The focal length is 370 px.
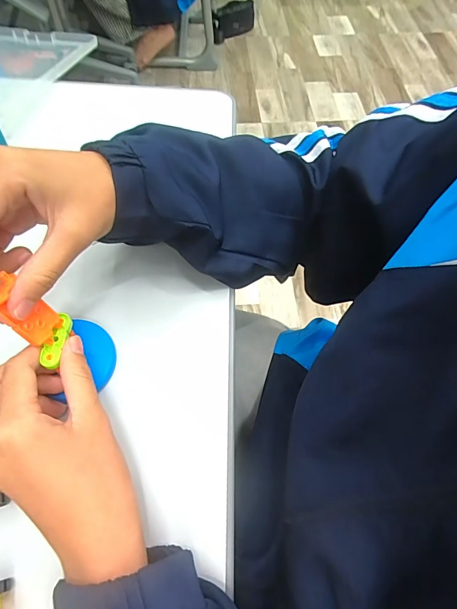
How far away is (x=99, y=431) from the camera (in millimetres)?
204

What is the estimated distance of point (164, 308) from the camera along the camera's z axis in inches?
11.92

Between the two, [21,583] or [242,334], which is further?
[242,334]

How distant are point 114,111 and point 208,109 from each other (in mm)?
117

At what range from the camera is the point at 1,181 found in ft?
0.603

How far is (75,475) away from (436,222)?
256mm

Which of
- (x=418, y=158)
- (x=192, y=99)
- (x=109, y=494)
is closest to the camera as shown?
(x=109, y=494)

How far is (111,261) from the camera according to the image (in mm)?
316

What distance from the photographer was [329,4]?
186.7cm

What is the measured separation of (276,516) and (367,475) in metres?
0.116

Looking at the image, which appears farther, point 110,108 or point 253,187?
point 110,108

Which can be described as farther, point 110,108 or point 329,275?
point 110,108

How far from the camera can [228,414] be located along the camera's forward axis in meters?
0.282

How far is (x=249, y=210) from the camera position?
0.305 metres

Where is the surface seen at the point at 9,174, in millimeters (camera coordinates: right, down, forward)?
(-110, -65, 185)

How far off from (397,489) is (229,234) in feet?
0.716

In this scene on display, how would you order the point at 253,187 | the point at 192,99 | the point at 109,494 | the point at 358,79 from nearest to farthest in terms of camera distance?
the point at 109,494 → the point at 253,187 → the point at 192,99 → the point at 358,79

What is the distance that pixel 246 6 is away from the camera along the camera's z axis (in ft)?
5.299

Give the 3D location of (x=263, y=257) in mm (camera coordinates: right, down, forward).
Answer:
(28, -39, 317)

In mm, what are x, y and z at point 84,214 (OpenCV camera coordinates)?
(-83, -51, 212)

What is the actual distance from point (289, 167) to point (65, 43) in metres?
0.422

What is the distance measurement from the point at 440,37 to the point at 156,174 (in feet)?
6.957

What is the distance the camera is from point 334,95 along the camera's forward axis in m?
1.499
